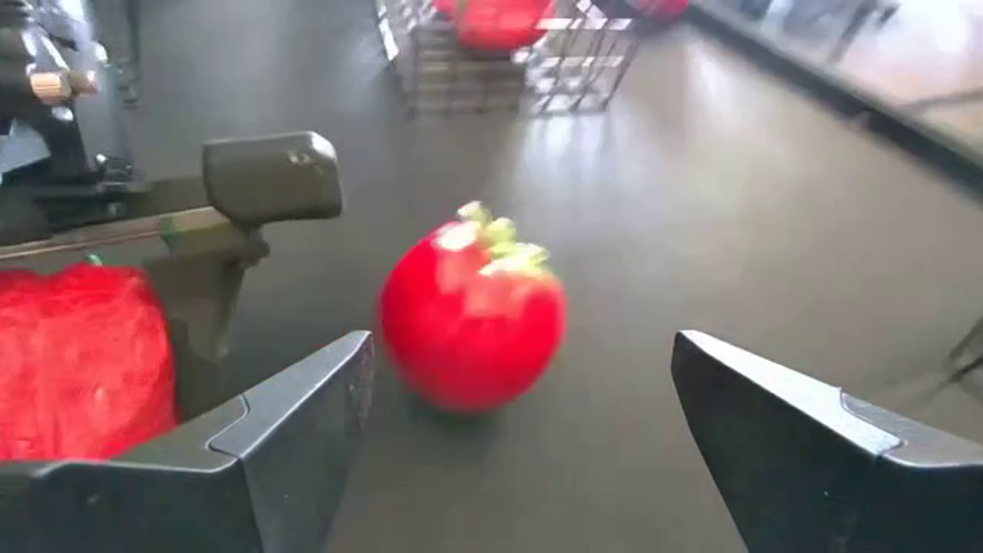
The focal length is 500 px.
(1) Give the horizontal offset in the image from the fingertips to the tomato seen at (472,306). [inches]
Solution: 0.6 left
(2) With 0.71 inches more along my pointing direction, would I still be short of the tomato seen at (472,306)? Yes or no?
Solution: Yes.
